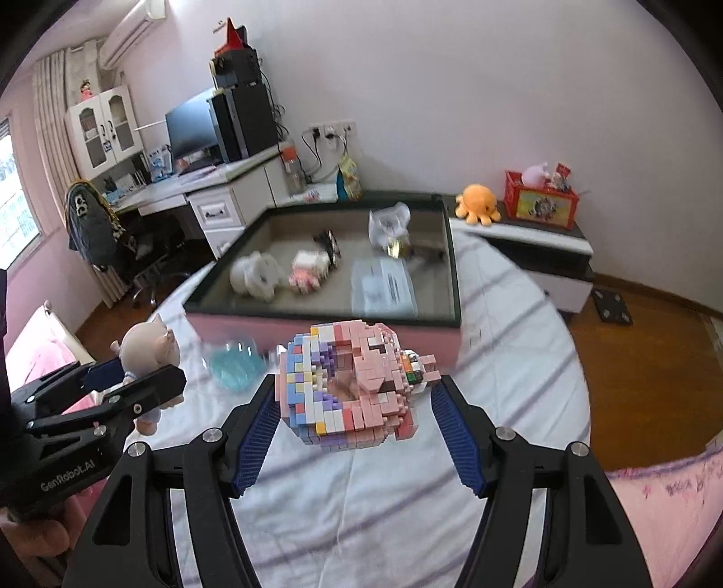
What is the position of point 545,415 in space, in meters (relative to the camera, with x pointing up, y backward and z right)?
(-0.087, -0.178, 0.155)

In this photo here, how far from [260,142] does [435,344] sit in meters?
1.333

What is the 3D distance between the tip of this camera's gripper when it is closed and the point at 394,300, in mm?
135

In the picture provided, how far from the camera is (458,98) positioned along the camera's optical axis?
0.903 meters

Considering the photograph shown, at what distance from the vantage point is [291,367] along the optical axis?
10.0 cm

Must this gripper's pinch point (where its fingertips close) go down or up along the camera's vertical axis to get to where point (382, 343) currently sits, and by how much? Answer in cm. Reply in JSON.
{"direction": "up", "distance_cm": 2.3}

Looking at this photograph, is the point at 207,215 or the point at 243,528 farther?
the point at 207,215

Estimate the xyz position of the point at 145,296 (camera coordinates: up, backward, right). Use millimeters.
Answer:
(102, -1717, -1646)

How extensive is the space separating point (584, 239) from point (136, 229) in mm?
2436

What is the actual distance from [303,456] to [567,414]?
221 millimetres

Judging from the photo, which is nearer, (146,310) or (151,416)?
(151,416)

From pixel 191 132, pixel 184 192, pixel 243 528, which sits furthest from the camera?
pixel 191 132

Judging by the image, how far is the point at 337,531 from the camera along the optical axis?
146 millimetres

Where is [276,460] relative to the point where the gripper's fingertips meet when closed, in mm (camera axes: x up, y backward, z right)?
(-82, -62, -64)

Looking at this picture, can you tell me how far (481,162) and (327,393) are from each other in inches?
53.36

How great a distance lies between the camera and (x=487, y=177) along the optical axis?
43.81 inches

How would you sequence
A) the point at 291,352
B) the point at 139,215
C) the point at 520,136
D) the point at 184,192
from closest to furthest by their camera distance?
the point at 291,352 → the point at 520,136 → the point at 184,192 → the point at 139,215

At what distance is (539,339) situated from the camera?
23.2 centimetres

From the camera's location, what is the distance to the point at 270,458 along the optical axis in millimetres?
192

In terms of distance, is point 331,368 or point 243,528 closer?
point 331,368

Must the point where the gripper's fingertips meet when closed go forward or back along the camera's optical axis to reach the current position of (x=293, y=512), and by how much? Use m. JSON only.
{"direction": "forward", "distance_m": 0.029}

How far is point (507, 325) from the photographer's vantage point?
0.252 m

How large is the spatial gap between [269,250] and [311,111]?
1.165 m

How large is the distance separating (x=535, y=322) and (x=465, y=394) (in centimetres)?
11.8

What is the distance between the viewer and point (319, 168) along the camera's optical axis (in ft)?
4.411

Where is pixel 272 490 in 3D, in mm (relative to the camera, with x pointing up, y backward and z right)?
(-136, -171, -63)

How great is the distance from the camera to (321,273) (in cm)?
32.5
